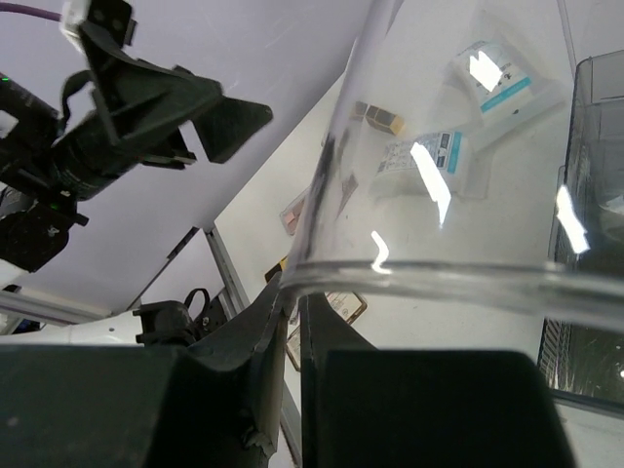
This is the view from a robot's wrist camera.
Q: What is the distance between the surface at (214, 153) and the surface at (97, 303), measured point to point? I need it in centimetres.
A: Going straight from the surface at (214, 153) to the surface at (97, 303) covers 65.5 centimeters.
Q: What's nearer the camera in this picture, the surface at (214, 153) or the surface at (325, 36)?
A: Of the surface at (214, 153) and the surface at (325, 36), the camera is closer to the surface at (214, 153).
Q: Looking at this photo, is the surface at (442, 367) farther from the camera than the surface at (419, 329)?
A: no
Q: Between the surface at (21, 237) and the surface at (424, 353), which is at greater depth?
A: Comparing how far the surface at (21, 237) and the surface at (424, 353) are from the camera, the farther is the surface at (21, 237).
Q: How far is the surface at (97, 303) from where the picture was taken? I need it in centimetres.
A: The depth at the surface at (97, 303) is 83.7 centimeters.
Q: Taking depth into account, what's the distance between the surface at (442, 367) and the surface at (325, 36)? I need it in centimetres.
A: In the real scene, the surface at (442, 367) and the surface at (325, 36) are separated by 77.5 centimeters, point to point.
